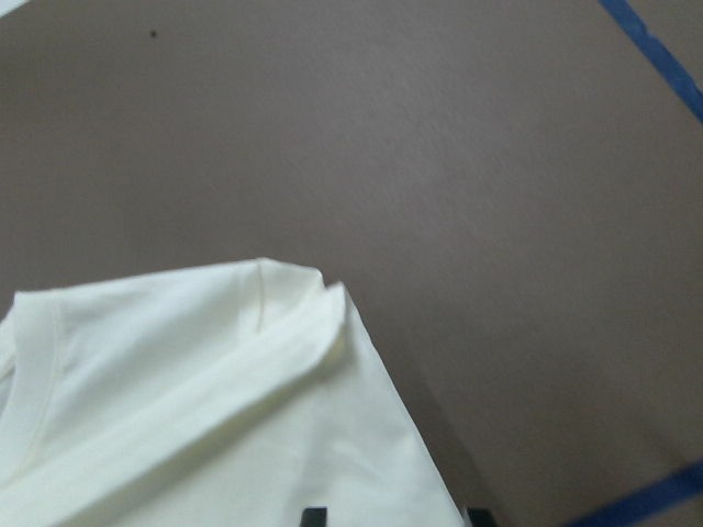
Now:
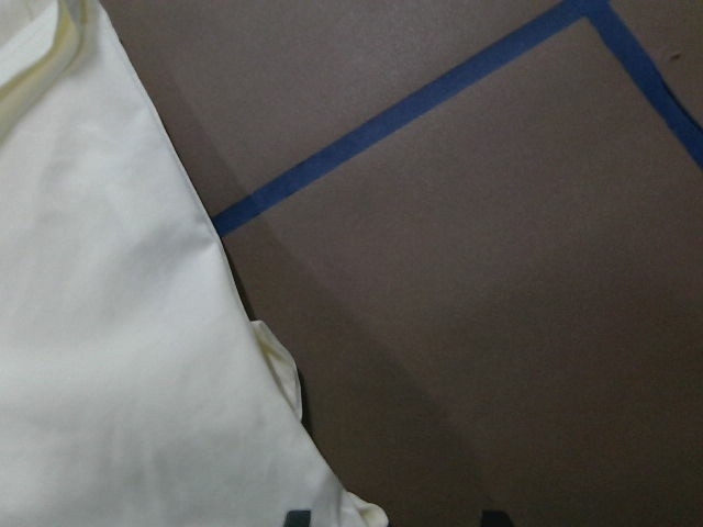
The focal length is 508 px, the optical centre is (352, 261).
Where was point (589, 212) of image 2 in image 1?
out of view
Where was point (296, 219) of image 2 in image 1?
out of view
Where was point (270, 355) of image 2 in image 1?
out of view
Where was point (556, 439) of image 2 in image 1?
out of view
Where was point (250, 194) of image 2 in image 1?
out of view
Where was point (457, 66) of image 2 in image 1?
out of view
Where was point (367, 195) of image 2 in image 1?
out of view
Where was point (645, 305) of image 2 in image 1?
out of view
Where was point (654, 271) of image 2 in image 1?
out of view
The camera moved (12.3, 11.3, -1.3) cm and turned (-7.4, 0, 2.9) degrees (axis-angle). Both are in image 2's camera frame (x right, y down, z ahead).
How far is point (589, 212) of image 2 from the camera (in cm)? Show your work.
Match in image 1: out of view, so can't triangulate
Depth ≈ 18.7 cm
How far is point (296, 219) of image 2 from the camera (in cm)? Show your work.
Match in image 1: out of view, so can't triangulate
Depth ≈ 21.1 cm
